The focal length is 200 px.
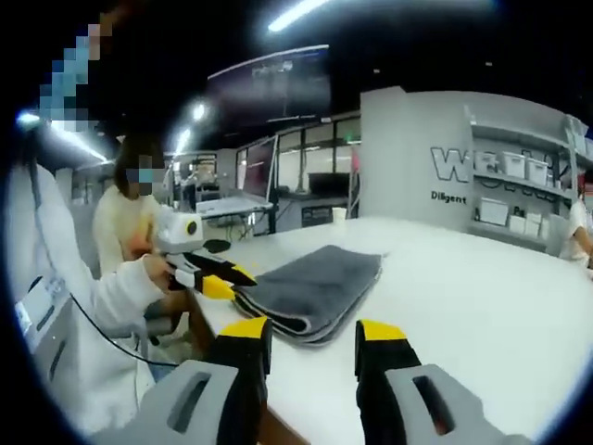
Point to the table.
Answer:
(482, 306)

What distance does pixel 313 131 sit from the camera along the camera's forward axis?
4220mm

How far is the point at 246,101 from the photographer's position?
0.657 m

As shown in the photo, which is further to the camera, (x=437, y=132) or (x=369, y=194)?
(x=369, y=194)

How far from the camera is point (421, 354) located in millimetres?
199

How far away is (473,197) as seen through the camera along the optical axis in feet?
5.998

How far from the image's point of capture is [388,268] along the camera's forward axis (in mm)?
488

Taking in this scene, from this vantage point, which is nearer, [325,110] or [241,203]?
[325,110]

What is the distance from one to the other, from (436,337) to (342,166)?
392.6 centimetres

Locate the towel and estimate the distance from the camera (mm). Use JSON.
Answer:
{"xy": [315, 278], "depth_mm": 401}

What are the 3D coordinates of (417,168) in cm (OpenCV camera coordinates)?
(158.9, -88.6, 237.6)

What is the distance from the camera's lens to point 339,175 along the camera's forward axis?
3403mm

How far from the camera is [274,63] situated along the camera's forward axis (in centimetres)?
57.8

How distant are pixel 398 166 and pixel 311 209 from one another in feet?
4.825

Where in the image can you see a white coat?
(83, 269)

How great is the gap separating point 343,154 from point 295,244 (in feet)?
11.638

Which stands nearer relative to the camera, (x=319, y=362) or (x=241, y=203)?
(x=319, y=362)

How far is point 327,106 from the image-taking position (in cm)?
59.9

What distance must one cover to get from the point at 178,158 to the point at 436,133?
5.375 m

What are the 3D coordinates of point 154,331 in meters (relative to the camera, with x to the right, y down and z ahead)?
(-0.614, 0.409, 0.536)
